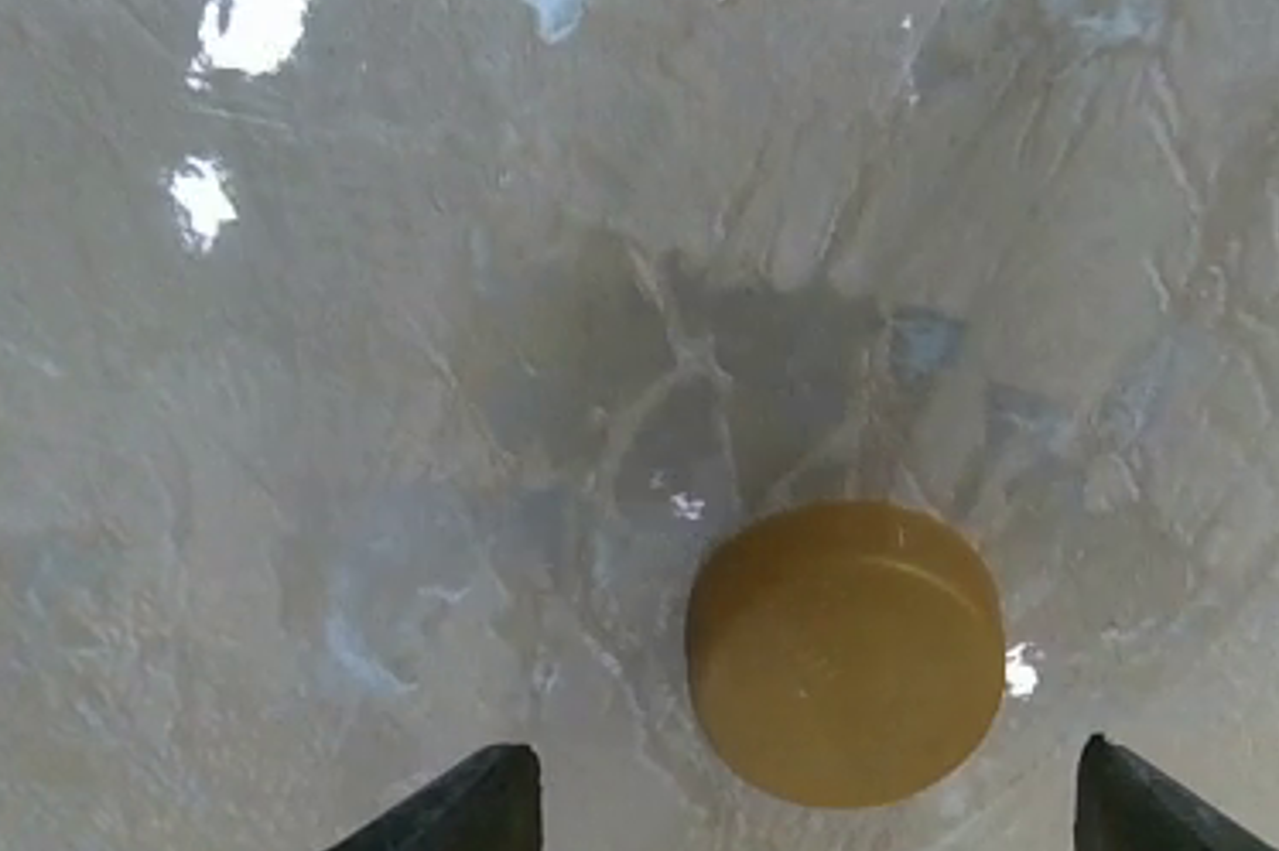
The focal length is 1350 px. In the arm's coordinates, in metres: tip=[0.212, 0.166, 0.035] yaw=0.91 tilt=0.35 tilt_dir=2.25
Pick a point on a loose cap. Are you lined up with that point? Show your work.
Loose cap: at (842, 657)
Where the gripper would land: (789, 677)
Offset right in the picture ≈ 0.007 m
Offset up in the picture ≈ 0.003 m
Picture right, in the arm's axes = (cos(yaw), sin(yaw)) = (cos(0.91), sin(0.91)) = (0.614, 0.790)
Picture up, in the arm's axes = (-sin(yaw), cos(yaw)) = (-0.790, 0.614)
Move = offset right × picture right + offset up × picture up = 0.007 × (0.614, 0.790) + 0.003 × (-0.790, 0.614) = (0.002, 0.007) m
New position = tip + move = (0.212, 0.166) + (0.002, 0.007) = (0.214, 0.173) m
Distance to move = √(0.002² + 0.007²) = 0.007 m
Lined up (within 0.02 m)? 0.007 < 0.02, so yes
